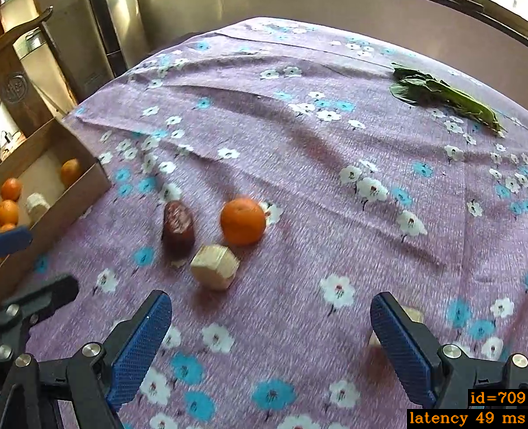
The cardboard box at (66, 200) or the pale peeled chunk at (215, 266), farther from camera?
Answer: the cardboard box
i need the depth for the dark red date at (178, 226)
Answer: approximately 7.4 inches
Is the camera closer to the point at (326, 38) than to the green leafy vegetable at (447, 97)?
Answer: no
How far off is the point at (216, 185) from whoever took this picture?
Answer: approximately 9.4 inches
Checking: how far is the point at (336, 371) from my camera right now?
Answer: approximately 5.7 inches
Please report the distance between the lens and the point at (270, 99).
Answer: approximately 11.7 inches
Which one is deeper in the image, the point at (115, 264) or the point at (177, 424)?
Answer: the point at (115, 264)
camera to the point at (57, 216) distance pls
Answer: approximately 8.2 inches
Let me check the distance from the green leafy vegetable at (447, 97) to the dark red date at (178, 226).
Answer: approximately 15.1 inches
